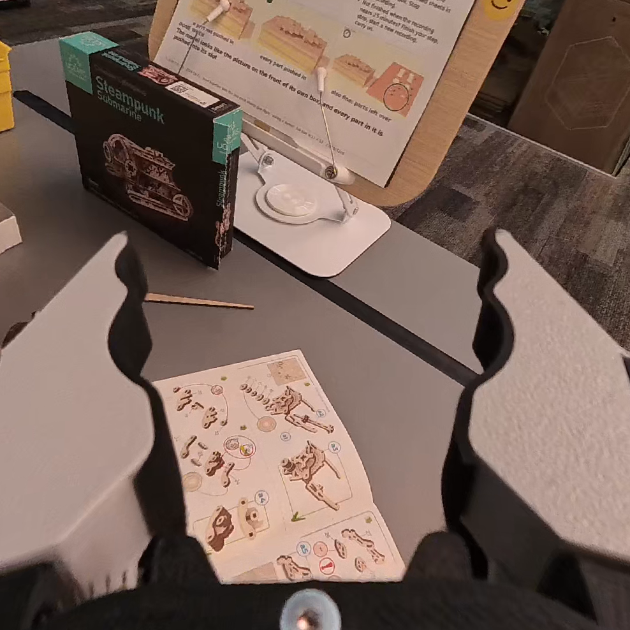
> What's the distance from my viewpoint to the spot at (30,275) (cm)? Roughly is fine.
Around 48 cm.
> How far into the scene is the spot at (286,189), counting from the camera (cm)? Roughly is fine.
I'd say 63 cm.
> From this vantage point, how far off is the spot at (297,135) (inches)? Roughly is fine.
Its depth is about 18 in.
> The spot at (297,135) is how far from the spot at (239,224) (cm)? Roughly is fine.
Close to 15 cm.
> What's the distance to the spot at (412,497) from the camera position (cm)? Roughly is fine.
41 cm or so.
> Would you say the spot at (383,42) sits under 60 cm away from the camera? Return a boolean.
true
